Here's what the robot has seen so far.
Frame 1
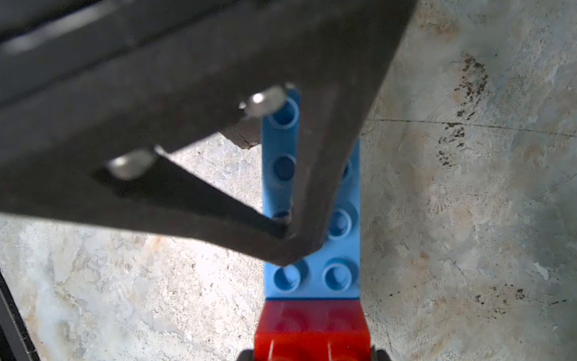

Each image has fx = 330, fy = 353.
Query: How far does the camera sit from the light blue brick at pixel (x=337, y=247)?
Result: 10.2 centimeters
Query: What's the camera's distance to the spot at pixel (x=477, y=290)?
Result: 17.9 centimeters
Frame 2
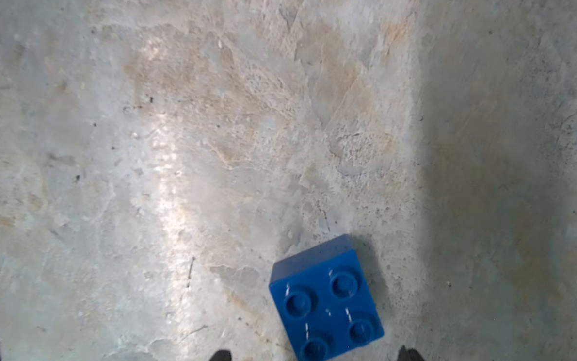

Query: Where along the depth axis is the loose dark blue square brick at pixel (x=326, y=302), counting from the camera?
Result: 11.0 centimeters
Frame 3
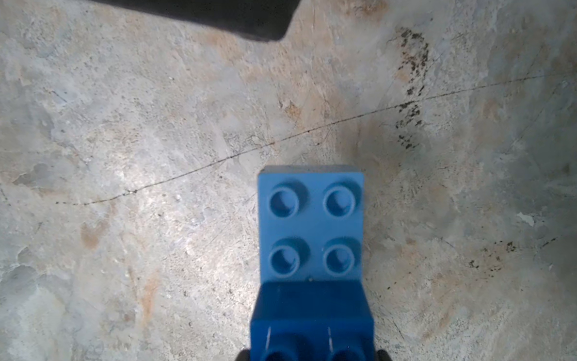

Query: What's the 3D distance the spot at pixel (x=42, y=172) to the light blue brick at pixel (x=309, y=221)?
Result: 15.5 centimeters
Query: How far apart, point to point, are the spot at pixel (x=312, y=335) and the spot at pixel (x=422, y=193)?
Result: 12.0 centimeters
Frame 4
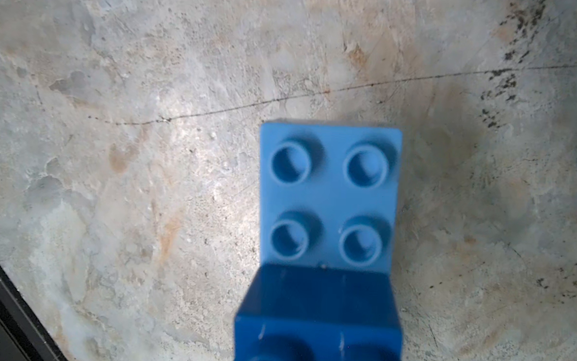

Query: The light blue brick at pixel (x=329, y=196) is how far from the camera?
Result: 7.2 centimeters
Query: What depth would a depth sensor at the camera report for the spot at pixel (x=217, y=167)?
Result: 15.9 centimeters
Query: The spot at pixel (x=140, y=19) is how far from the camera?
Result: 15.1 centimeters
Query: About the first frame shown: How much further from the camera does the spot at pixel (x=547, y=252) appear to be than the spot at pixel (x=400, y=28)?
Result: 13.0 centimeters
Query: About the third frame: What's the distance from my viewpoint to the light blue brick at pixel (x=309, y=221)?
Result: 9.2 centimeters
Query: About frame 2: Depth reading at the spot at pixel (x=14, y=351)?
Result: 13.4 centimeters
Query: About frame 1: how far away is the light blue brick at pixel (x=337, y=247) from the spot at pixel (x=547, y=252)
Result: 15.0 centimeters
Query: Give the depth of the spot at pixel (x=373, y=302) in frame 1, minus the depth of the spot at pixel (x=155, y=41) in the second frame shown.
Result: 6.2 centimeters
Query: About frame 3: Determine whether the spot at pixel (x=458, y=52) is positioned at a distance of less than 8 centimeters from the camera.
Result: No
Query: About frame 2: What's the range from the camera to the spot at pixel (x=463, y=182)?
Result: 12.5 centimeters
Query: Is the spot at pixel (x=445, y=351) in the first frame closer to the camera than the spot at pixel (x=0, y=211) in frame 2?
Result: No
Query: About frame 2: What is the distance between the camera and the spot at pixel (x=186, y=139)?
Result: 12.4 centimeters
